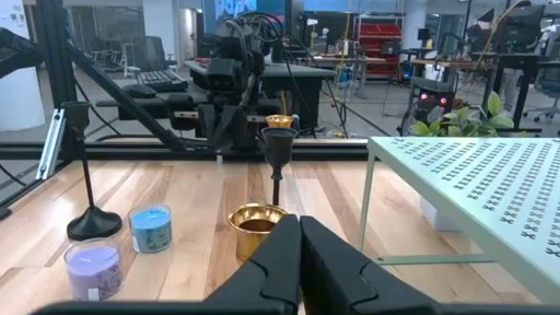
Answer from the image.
How far away from the viewer does point column 196, row 173 sit? Answer in a sentence. The camera sees point column 196, row 173 at a depth of 66.9 centimeters.
point column 210, row 82 further than 110 centimeters from cam
True or false? false
how much deeper in the frame is point column 401, row 39 than point column 353, row 283
Answer in a sentence. Along the optical axis, point column 401, row 39 is offset behind point column 353, row 283 by 427.8 centimeters.
